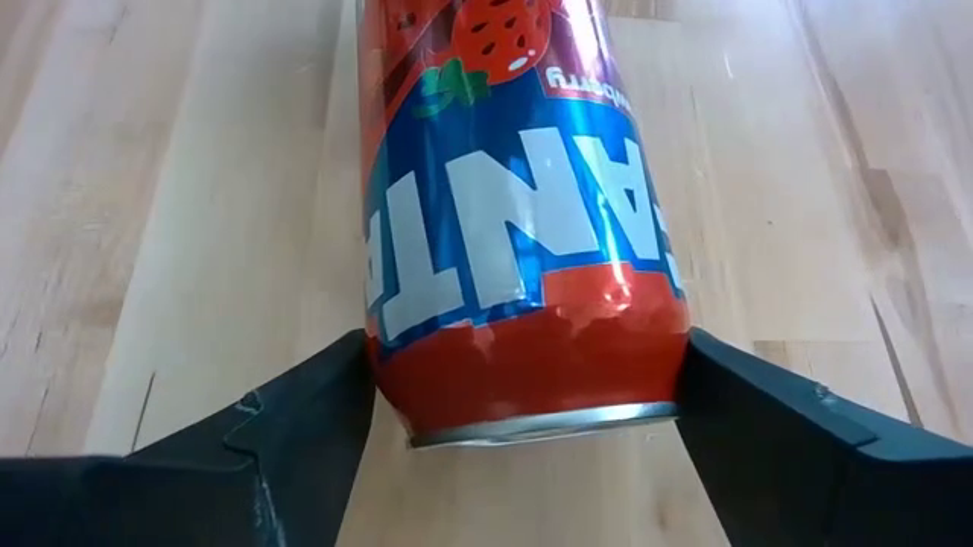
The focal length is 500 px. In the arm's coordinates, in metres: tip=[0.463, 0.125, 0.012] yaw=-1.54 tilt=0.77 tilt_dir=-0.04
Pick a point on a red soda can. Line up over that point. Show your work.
Red soda can: pixel (528, 318)
Going straight down, the gripper lands at: (530, 356)
Gap right in the picture ≈ -0.006 m
Gap up in the picture ≈ -0.004 m
Picture right, in the arm's axes = (cos(yaw), sin(yaw)) = (cos(-1.54), sin(-1.54)) = (0.031, -1.000)
Picture up, in the arm's axes = (-sin(yaw), cos(yaw)) = (1.000, 0.031)
Move = gap right * picture right + gap up * picture up = -0.006 * (0.031, -1.000) + (-0.004) * (1.000, 0.031) = (-0.004, 0.006) m
New position = tip + move = (0.463, 0.125) + (-0.004, 0.006) = (0.459, 0.131) m
Length of the move = sqrt((-0.004)^2 + 0.006^2) = 0.007 m
Lined up to begin with (within 0.02 m)? 0.007 < 0.02, so yes
